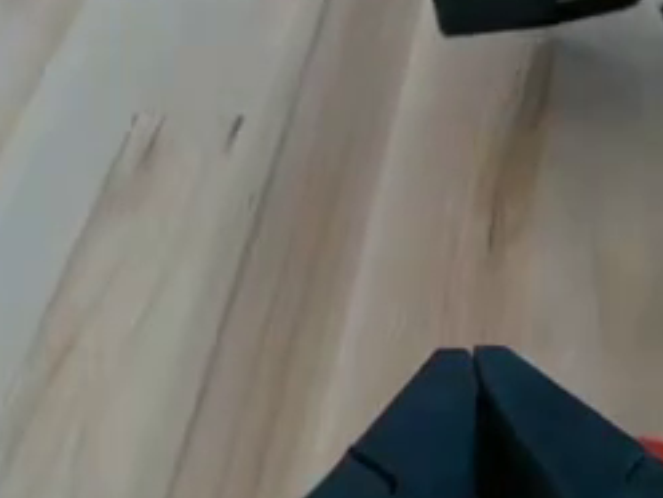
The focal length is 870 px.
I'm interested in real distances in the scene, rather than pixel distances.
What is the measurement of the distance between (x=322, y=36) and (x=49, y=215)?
102 millimetres

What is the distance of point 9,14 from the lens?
1.095 ft

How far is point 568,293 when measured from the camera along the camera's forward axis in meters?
0.206

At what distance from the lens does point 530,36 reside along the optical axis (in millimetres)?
258

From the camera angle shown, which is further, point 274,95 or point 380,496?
point 274,95

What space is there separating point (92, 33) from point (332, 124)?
4.33 inches

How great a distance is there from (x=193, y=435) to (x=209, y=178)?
80 millimetres

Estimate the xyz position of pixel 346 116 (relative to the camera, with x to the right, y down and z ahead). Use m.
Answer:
(0.005, -0.039, 0.259)

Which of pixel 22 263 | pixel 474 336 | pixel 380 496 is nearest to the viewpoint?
pixel 380 496

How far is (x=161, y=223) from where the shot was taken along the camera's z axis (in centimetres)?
25.3

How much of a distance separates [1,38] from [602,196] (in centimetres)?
22.8

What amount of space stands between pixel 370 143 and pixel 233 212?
0.044 meters

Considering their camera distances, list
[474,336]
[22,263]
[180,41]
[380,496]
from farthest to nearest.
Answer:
[180,41], [22,263], [474,336], [380,496]

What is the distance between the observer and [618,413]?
186mm

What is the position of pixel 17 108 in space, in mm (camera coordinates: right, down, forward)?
(-106, -48, 300)

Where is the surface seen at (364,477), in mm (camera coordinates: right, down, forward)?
(3, 18, 70)

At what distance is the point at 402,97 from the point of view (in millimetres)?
257

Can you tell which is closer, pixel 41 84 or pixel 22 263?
pixel 22 263

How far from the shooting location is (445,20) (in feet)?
0.749

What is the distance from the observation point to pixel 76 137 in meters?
0.284

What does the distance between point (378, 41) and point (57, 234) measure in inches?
4.49

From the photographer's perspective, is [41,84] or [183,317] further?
[41,84]

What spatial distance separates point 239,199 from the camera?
0.822ft
